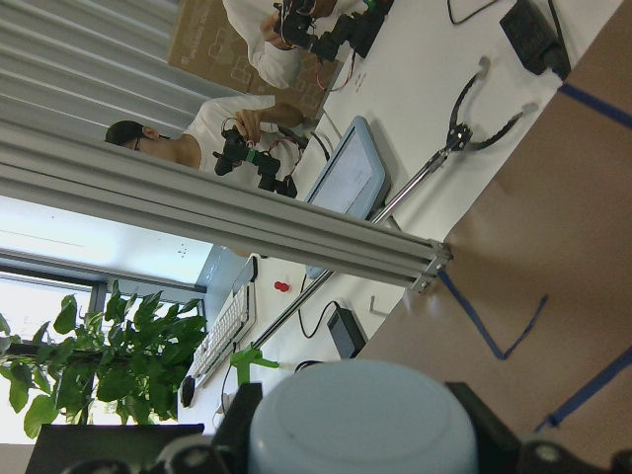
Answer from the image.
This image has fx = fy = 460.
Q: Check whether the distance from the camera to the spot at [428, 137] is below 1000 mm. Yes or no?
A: yes
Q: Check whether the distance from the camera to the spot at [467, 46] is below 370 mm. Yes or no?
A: no
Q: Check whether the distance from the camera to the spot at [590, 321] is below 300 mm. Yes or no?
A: no
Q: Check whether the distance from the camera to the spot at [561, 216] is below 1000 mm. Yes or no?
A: yes
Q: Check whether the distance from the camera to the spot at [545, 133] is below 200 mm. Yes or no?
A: no
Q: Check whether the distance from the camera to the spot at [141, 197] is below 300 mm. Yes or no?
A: no
